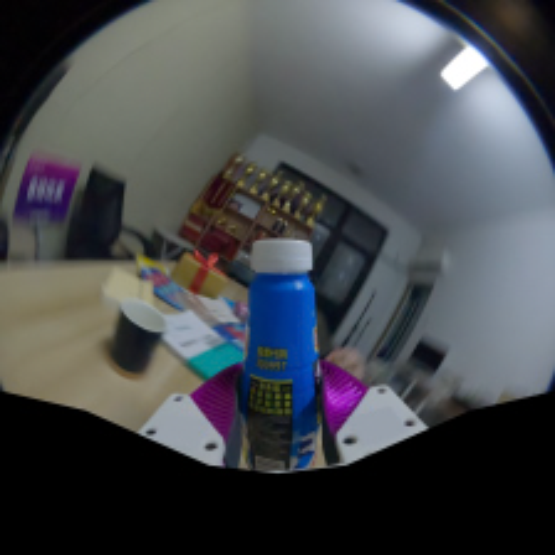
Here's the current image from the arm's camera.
Of the spot at pixel column 276, row 182 and the spot at pixel column 263, row 370, which one is farther from the camera? Answer: Of the spot at pixel column 263, row 370 and the spot at pixel column 276, row 182, the more remote from the camera is the spot at pixel column 276, row 182.
Of the spot at pixel column 162, row 278 and the spot at pixel column 266, row 95, which lies nearer to the camera? Answer: Comparing the spot at pixel column 162, row 278 and the spot at pixel column 266, row 95, the smaller distance from the camera belongs to the spot at pixel column 162, row 278.
Please compare the spot at pixel column 434, row 187 and the spot at pixel column 380, row 201 and say which is nearer to the camera. Answer: Of the spot at pixel column 434, row 187 and the spot at pixel column 380, row 201, the lower depth value goes to the spot at pixel column 434, row 187.
does the camera sit more than 1 m from the spot at pixel column 206, row 169 Answer: Yes
Estimate the true distance between the spot at pixel column 266, row 95 and the spot at pixel column 206, row 169. No need to be exact. Answer: The straight-line distance between the spot at pixel column 266, row 95 and the spot at pixel column 206, row 169 is 1.4 m.
